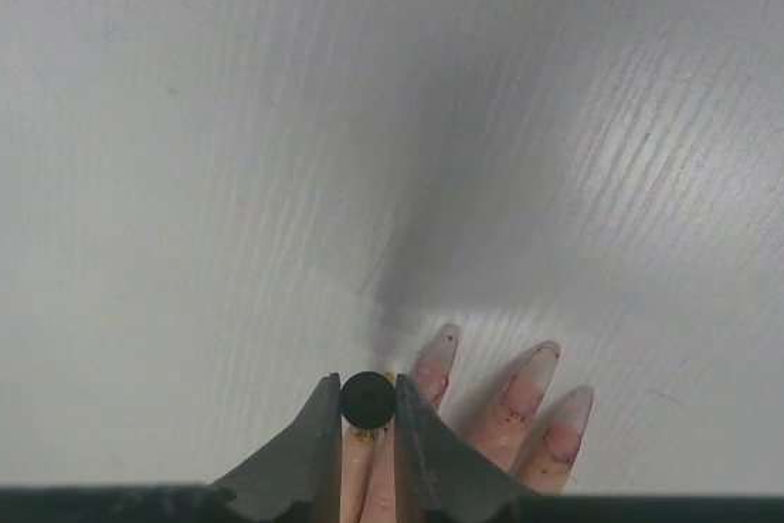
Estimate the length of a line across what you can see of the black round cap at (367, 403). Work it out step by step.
Real span ≈ 1.4 cm
Opposite edges: (367, 372), (367, 428)
Span in pixels = 428 − 372 = 56 px
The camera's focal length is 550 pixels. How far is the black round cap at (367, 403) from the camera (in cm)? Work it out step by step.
Distance = focal length × real span ÷ span in pixels = 550 × 1.4 ÷ 56 = 13.8 cm
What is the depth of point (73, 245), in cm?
19.3
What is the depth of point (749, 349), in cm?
15.1
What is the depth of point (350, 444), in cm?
18.8
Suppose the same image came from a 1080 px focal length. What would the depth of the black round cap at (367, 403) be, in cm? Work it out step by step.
Distance = focal length × real span ÷ span in pixels = 1080 × 1.4 ÷ 56 = 27.0 cm
